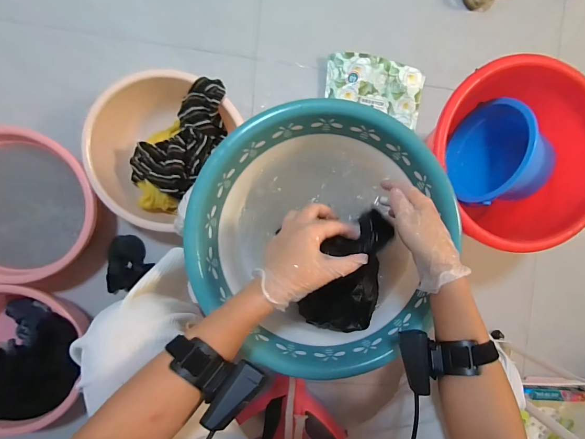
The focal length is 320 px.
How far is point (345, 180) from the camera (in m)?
0.423
